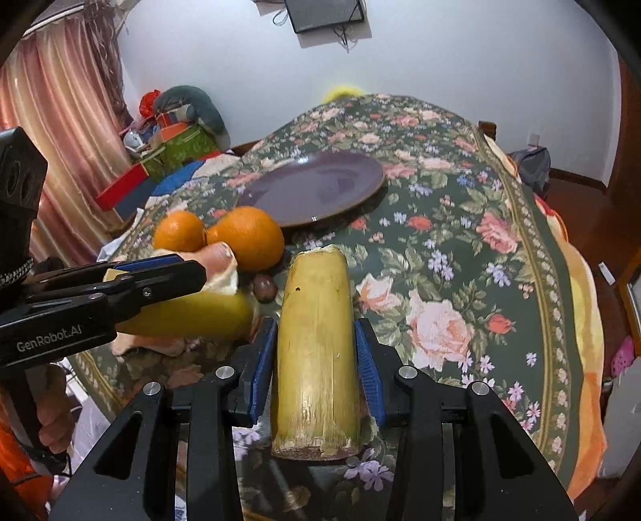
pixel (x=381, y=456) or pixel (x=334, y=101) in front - Pixel (x=381, y=456).
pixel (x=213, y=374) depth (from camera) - 7.5 cm.
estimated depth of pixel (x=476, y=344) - 14.3 cm.
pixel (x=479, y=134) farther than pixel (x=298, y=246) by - 16.6 cm.
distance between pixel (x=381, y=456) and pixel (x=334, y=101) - 75.0 cm.
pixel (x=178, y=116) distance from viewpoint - 130.9 cm.
